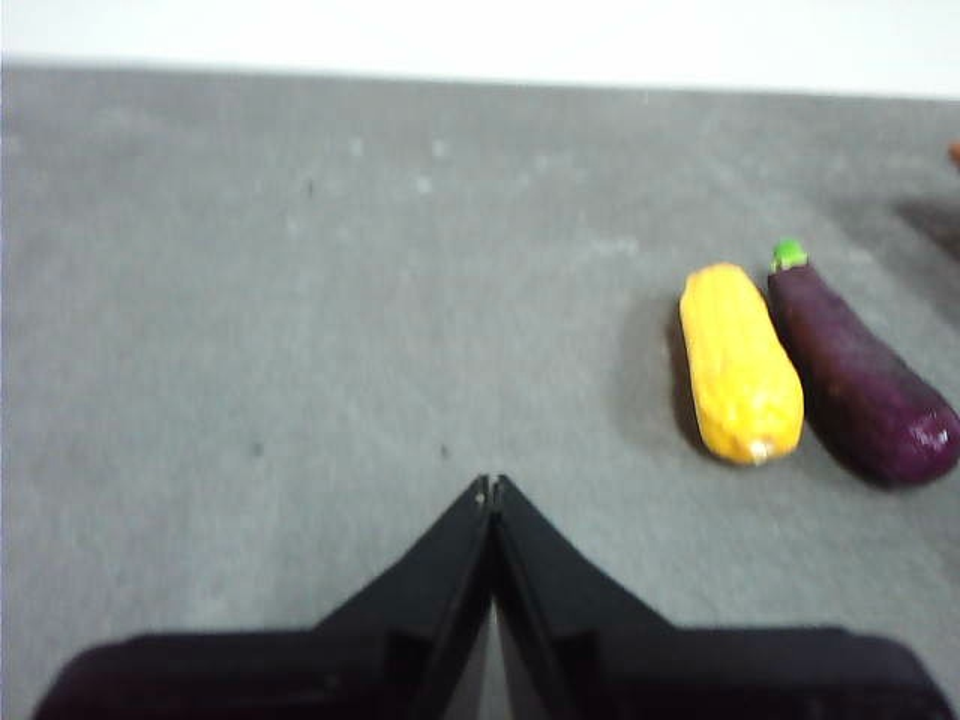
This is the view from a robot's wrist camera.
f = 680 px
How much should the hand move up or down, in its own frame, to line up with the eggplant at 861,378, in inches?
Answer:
down 1.3 in
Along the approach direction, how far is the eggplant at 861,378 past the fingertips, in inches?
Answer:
~5.7 in
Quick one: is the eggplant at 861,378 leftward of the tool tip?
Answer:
no
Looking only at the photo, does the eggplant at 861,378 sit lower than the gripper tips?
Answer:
no
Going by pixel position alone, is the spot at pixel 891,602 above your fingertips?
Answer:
no
